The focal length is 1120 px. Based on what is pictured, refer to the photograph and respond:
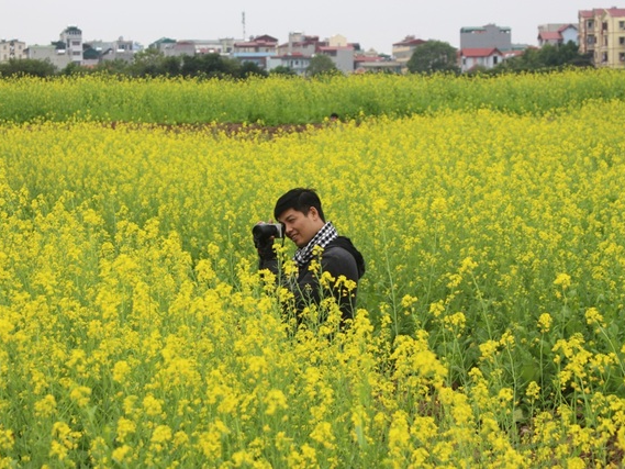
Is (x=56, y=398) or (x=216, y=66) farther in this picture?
(x=216, y=66)

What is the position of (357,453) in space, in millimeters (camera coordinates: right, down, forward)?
(175, 849, 4372)

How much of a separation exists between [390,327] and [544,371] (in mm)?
1196

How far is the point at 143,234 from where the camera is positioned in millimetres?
7461

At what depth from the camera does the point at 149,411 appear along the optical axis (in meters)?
3.65

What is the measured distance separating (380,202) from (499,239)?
1.54 meters

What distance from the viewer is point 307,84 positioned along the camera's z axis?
1006 inches

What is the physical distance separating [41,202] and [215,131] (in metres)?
10.2

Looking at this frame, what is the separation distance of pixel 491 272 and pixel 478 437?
335 cm

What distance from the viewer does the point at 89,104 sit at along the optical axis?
79.0 ft

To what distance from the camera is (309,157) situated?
44.5 ft

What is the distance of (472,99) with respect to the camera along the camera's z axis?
24088 millimetres

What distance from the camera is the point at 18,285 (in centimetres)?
585

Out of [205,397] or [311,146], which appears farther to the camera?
[311,146]

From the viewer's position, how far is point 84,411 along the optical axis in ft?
12.5

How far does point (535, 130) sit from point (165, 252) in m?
9.53

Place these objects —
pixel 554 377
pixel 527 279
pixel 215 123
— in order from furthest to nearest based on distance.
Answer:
1. pixel 215 123
2. pixel 527 279
3. pixel 554 377

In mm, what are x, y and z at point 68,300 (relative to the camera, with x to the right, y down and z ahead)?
(-1250, 338, 5757)

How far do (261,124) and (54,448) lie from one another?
1945 centimetres

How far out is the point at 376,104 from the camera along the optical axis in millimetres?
23932

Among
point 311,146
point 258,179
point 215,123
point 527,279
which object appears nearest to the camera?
point 527,279

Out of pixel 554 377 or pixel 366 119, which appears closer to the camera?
pixel 554 377

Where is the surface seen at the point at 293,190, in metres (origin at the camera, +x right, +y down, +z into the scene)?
(-0.11, -0.25, 6.46)
